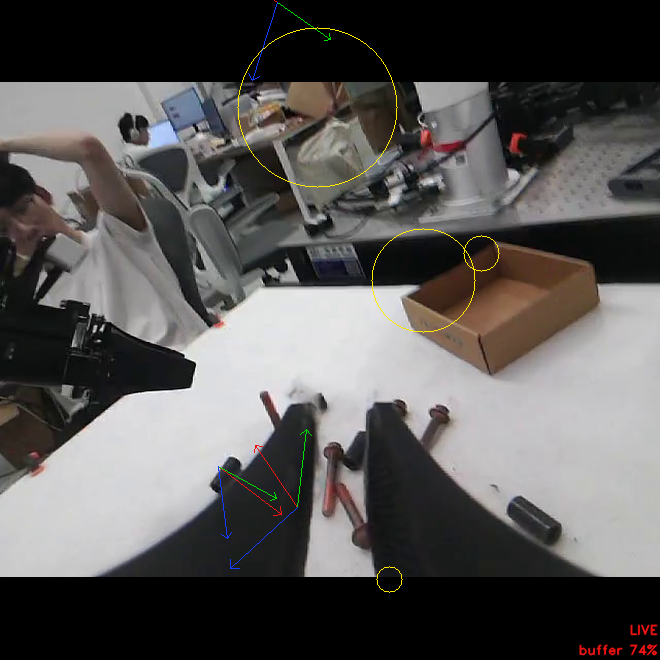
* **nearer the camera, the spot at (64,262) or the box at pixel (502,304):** spot at (64,262)
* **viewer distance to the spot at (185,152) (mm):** 3420
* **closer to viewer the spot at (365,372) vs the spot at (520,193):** spot at (365,372)
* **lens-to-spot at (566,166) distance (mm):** 772
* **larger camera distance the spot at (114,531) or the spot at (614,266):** spot at (614,266)
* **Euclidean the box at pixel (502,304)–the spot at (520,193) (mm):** 220
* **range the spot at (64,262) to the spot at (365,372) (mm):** 341
